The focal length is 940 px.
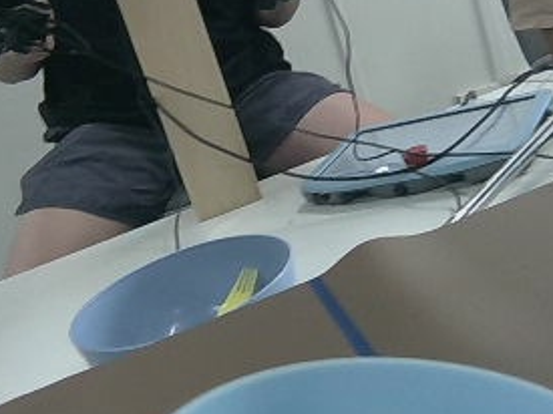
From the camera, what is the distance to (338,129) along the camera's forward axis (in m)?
1.43

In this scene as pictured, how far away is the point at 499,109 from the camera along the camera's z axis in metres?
1.20

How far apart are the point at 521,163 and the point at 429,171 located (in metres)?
0.12

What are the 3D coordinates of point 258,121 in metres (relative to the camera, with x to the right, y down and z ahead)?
(-0.029, -0.137, 1.498)

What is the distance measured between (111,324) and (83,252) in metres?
0.55

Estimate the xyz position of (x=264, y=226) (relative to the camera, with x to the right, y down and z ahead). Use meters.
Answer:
(-0.015, 0.024, 1.175)

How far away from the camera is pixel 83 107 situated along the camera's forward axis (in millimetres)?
1593

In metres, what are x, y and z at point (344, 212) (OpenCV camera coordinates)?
(0.082, 0.006, 1.119)

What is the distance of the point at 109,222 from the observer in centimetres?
145.2

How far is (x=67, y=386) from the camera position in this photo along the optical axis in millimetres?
676

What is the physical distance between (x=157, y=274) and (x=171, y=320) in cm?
4.9

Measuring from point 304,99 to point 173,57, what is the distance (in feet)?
1.05

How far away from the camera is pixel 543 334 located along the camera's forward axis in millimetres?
523

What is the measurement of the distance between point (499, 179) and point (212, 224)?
0.43 m

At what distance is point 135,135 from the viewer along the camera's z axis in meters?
1.54

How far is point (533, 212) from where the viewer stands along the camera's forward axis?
0.68m

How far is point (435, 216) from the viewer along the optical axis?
1010 mm

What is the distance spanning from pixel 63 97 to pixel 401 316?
3.745 feet
